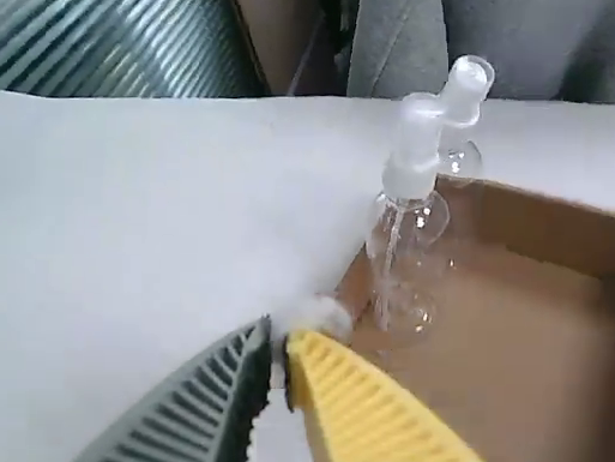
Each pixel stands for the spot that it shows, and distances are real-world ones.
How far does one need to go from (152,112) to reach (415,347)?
0.32m

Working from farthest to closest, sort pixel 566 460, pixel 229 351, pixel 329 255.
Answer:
1. pixel 329 255
2. pixel 566 460
3. pixel 229 351

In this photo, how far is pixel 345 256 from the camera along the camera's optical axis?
1.194 feet

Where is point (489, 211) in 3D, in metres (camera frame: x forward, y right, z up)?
(0.337, 0.114, 0.012)

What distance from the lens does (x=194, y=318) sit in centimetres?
34.6

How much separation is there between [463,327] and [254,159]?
21.0 centimetres

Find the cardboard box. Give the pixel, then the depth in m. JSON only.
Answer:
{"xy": [566, 336], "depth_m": 0.307}

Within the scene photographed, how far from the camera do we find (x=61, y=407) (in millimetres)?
317

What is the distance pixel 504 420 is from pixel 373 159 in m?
0.22

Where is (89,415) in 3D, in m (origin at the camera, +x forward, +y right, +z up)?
(0.312, -0.123, -0.104)

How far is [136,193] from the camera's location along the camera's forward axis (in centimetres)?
42.4

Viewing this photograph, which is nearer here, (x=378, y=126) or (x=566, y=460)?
(x=566, y=460)

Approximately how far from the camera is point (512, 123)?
431 millimetres

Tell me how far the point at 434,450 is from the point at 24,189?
0.44m

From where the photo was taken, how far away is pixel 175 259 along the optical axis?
0.38m

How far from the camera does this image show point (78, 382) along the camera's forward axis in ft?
1.07

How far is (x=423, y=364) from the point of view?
30.8cm

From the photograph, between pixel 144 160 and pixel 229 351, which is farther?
pixel 144 160
